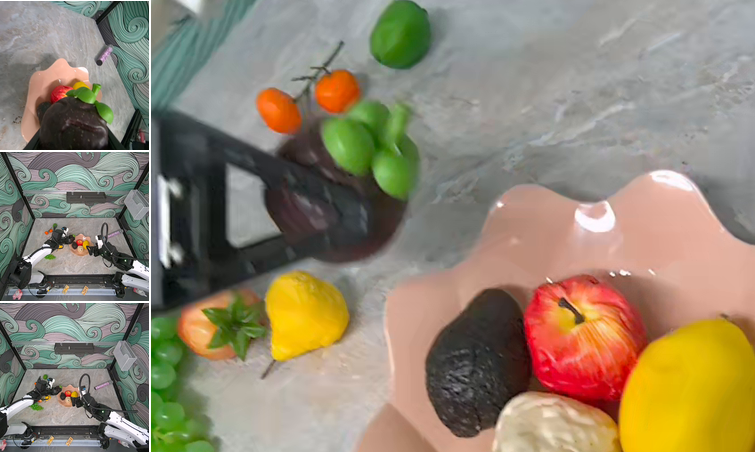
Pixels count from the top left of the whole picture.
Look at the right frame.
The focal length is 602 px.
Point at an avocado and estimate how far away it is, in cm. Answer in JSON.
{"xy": [477, 363], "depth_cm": 31.4}
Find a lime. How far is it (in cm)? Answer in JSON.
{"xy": [401, 34], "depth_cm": 56.5}
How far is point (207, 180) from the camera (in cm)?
21.2
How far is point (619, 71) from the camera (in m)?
0.507
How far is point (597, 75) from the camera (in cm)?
51.1
